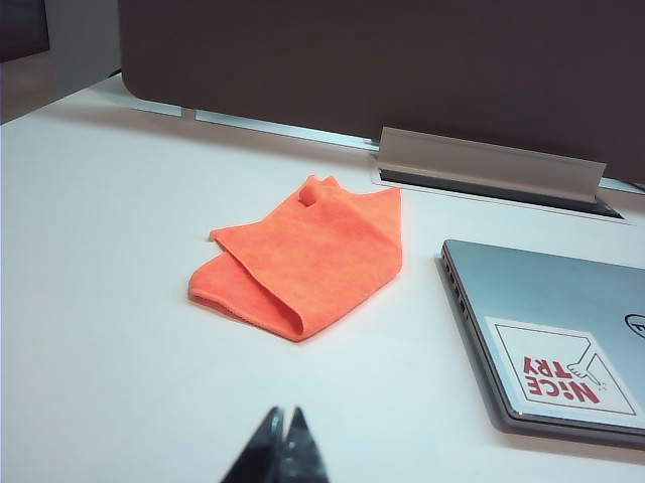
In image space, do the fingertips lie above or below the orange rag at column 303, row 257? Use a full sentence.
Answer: In the picture, the fingertips are below the orange rag at column 303, row 257.
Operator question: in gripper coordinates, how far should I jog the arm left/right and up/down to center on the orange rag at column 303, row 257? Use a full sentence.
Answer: Aligning the claw with the orange rag at column 303, row 257 in the gripper frame takes 0.8 inches left and 5.5 inches down.
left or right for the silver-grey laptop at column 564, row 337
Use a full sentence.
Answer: Relative to the end effector, the silver-grey laptop at column 564, row 337 falls on the right.
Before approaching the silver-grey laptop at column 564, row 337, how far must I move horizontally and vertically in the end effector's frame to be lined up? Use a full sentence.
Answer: The in-plane displacement from the gripper axis to the silver-grey laptop at column 564, row 337 amounts to 7.5 inches right and 6.4 inches down.
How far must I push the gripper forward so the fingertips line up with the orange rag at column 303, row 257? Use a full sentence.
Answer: Along the tool axis, the orange rag at column 303, row 257 sits beyond the tool tip by 12.0 inches.
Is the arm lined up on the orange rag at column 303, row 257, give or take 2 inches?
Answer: No.
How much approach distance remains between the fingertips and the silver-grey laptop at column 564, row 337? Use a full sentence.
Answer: The forward offset of the silver-grey laptop at column 564, row 337 from the gripper's fingertips along the gripper's pointing direction is 8.6 inches.
